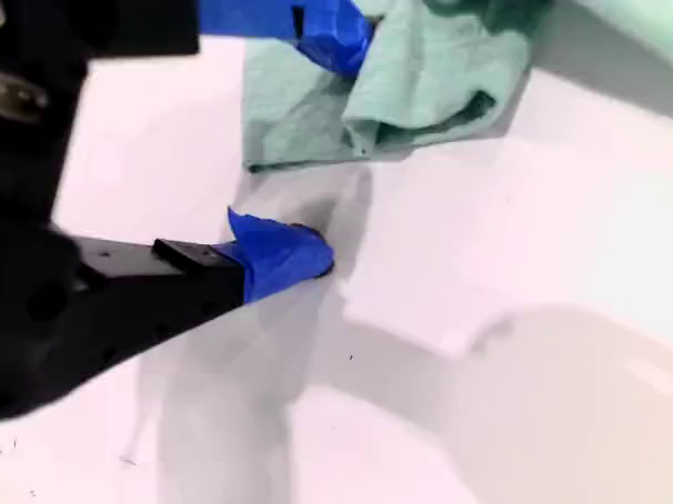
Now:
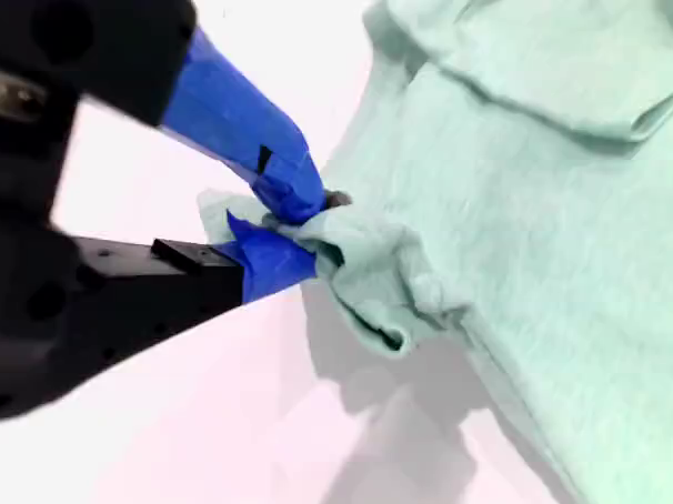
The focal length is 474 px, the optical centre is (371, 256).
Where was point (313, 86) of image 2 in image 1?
out of view
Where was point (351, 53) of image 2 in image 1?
out of view
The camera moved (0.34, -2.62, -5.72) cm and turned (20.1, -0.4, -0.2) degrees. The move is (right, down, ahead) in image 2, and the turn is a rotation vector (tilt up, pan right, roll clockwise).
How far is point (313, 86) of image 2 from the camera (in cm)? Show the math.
In image 1: out of view, so can't triangulate
Depth by eye: about 35.5 cm
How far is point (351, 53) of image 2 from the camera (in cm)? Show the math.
In image 1: out of view, so can't triangulate
Depth by eye: about 33.8 cm
